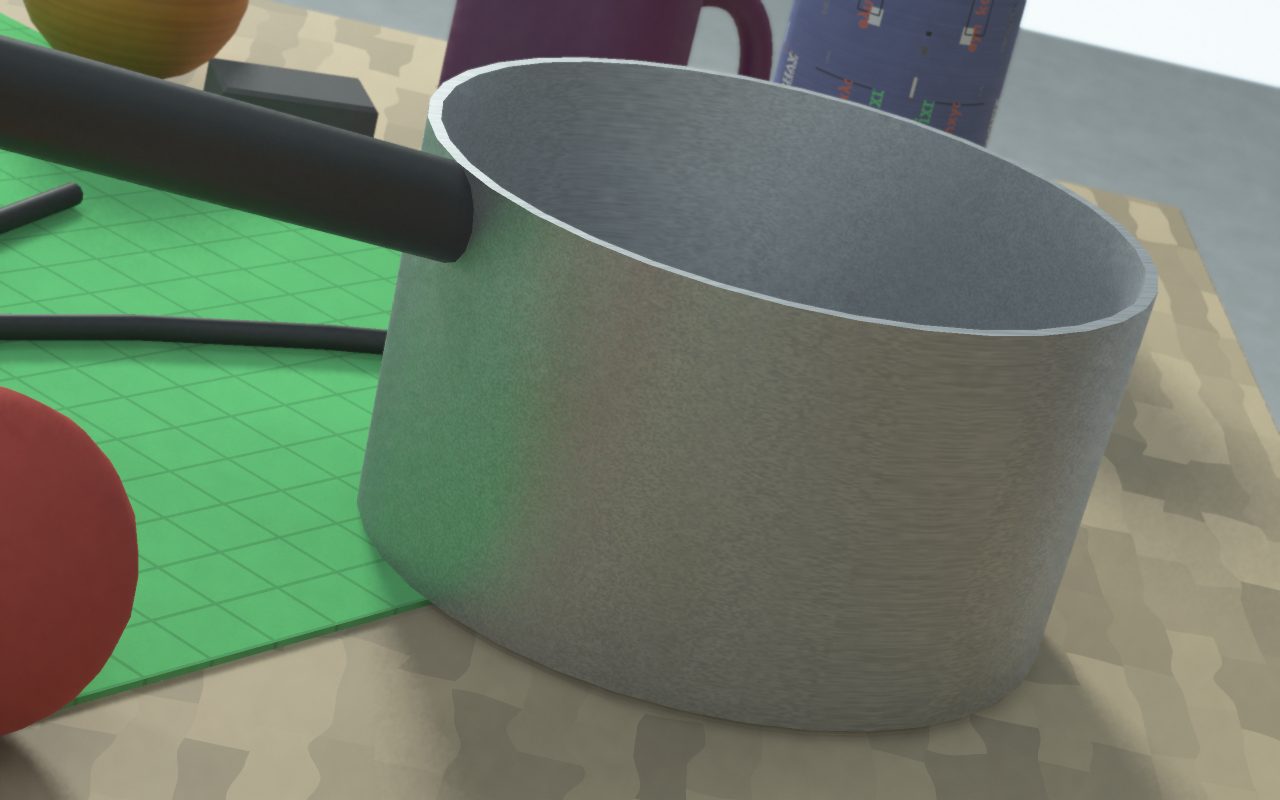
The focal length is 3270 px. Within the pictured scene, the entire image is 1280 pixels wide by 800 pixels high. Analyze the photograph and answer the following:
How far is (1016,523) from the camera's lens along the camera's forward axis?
706mm

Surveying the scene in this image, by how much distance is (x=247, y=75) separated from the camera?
97.4 cm

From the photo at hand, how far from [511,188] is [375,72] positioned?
0.31 m

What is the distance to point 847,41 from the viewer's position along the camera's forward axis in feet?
3.43

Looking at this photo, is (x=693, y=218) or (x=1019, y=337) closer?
(x=1019, y=337)

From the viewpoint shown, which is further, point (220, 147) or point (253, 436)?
point (253, 436)

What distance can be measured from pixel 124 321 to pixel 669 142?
0.470ft

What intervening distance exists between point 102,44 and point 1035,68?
4.22 meters

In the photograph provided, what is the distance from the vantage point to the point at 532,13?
2.927 ft

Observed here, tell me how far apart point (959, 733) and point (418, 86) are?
1.420ft

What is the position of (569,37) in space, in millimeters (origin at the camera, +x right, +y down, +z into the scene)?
(-19, -99, 892)

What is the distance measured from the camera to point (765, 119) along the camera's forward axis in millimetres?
821

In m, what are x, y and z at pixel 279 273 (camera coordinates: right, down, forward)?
(-0.098, -0.034, 0.890)

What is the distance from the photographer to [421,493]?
0.72 metres

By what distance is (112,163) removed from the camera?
655 millimetres

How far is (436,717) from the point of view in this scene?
67.3 centimetres

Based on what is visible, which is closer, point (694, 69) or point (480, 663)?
point (480, 663)
